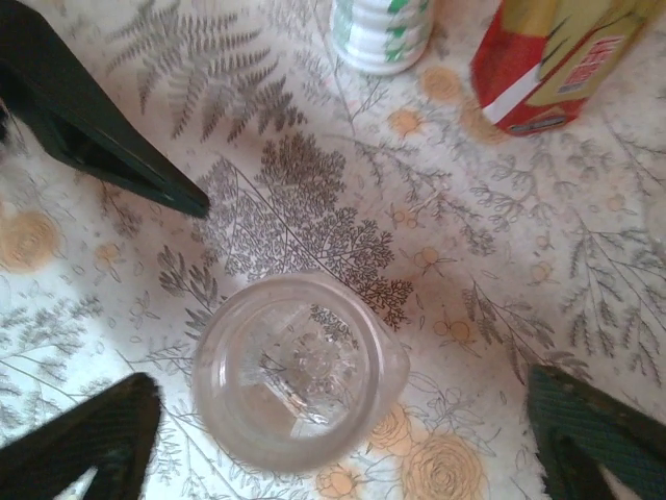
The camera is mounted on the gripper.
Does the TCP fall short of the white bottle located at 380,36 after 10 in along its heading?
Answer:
nope
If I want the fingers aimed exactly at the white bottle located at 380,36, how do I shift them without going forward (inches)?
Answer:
1.0 in right, 3.1 in up
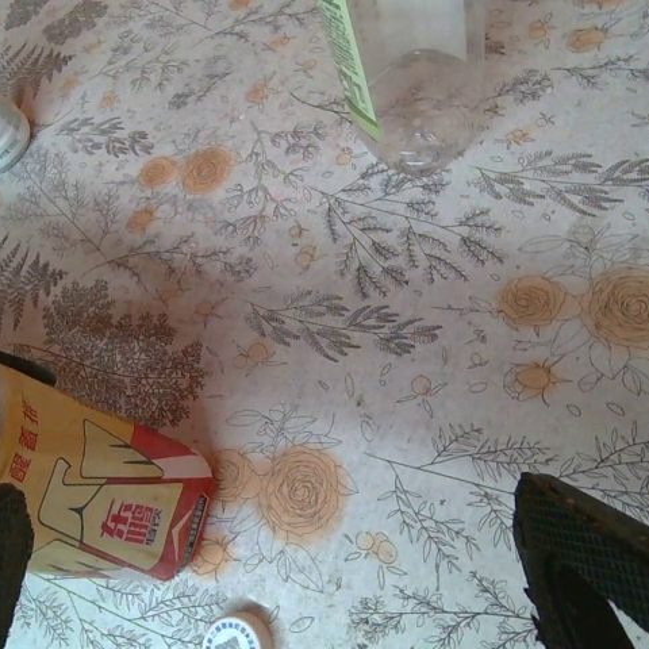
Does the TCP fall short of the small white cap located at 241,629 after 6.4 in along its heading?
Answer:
nope
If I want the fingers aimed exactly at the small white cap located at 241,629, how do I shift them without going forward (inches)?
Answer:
0.4 in left, 5.9 in down
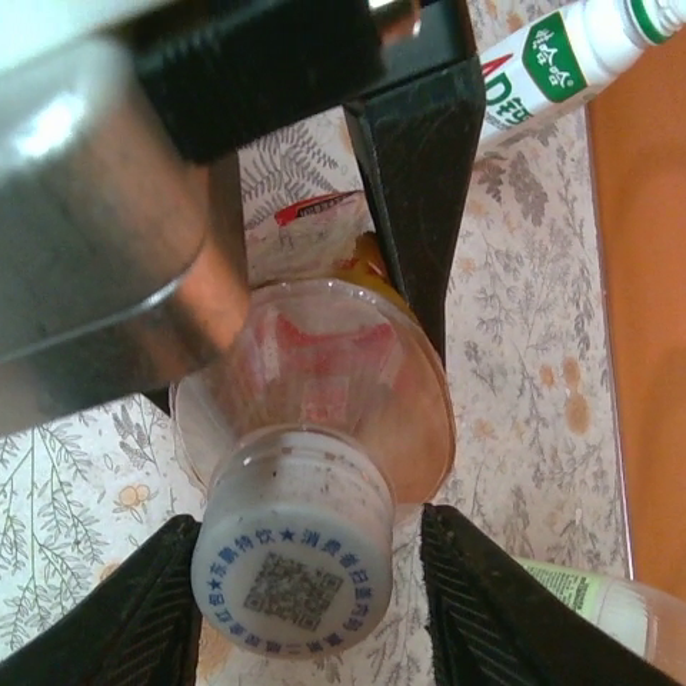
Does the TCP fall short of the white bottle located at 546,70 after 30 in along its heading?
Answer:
nope
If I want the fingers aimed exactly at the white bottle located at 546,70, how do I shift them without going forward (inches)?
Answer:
5.7 in right, 2.8 in up
